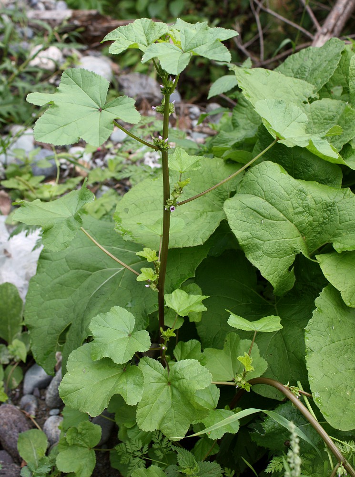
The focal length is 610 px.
### I need the length of the broad heart-shaped leaf near (91, 288).
1. 0.36 meters
2. 0.64 meters
3. 0.11 meters
4. 0.20 meters
1. 0.36 meters

### Does the small pebble near (35, 379) fit in 0.024 meters of space side to side?
1. Yes
2. No
2. No

### Which one is closer up, the small pebble near (35, 379) or the gray rock near (140, 87)?
1. the gray rock
2. the small pebble
2. the small pebble

